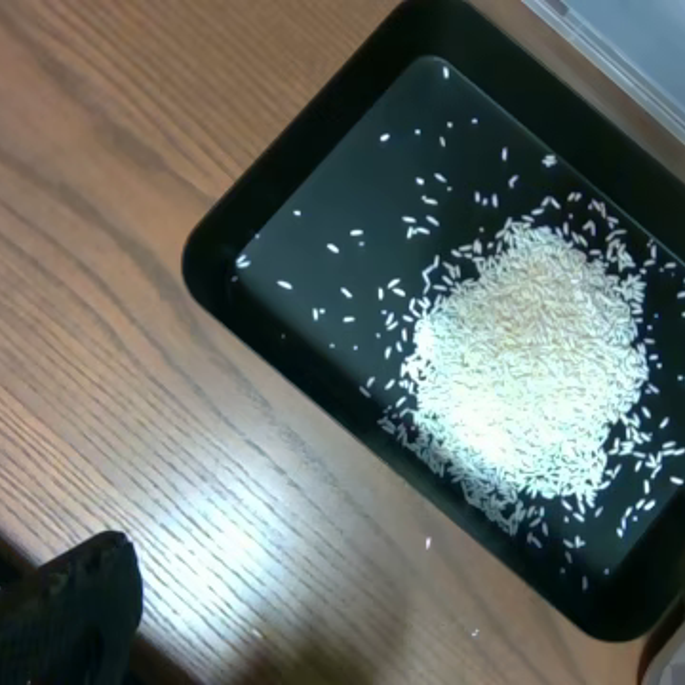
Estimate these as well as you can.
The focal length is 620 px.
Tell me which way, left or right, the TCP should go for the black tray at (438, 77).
Right.
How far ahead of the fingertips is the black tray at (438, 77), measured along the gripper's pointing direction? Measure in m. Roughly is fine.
0.28 m.
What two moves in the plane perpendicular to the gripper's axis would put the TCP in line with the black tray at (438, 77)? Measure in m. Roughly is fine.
0.02 m right and 0.06 m up.
